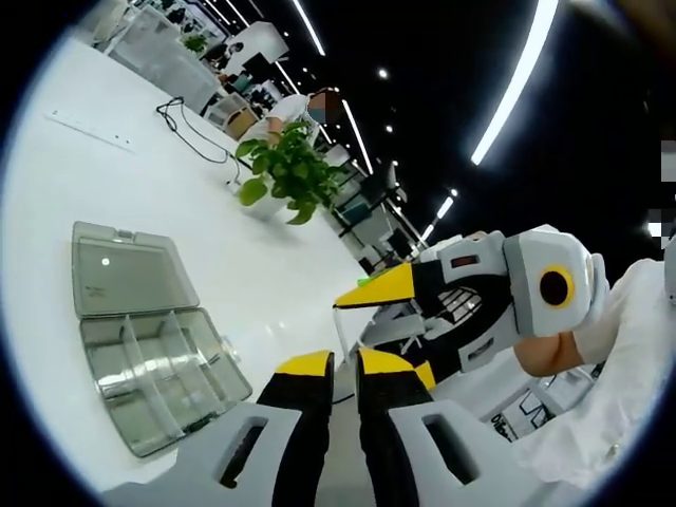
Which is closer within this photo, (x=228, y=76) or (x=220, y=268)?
(x=220, y=268)

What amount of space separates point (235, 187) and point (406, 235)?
5308mm

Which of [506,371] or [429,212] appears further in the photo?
[429,212]

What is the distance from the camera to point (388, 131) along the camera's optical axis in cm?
433.7

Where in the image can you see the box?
(137, 359)

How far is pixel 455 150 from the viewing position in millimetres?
3097

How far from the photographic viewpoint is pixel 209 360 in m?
0.203

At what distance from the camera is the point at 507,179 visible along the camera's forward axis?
244.7 cm

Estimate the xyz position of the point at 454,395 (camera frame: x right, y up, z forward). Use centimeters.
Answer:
(110.8, -142.1, 166.1)

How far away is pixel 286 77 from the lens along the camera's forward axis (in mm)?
4026

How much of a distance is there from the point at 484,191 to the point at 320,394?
409.8 cm

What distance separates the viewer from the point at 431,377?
4.46 inches

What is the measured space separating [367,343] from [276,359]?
99.3 cm

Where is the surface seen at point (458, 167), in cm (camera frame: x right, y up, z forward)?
(205.1, 150.1, 334.6)

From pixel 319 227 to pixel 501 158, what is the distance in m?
2.747

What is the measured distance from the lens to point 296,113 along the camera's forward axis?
1309 millimetres

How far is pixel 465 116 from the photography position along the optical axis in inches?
92.68

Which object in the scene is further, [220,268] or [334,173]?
[334,173]
